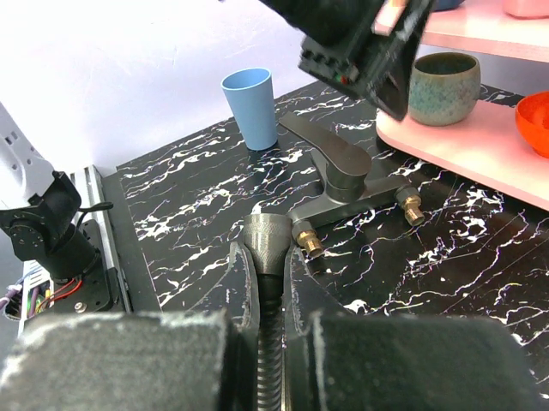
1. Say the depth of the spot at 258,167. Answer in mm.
I'd say 590 mm.
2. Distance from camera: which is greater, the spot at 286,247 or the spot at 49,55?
The spot at 49,55 is further away.
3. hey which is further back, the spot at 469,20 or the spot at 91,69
The spot at 91,69.
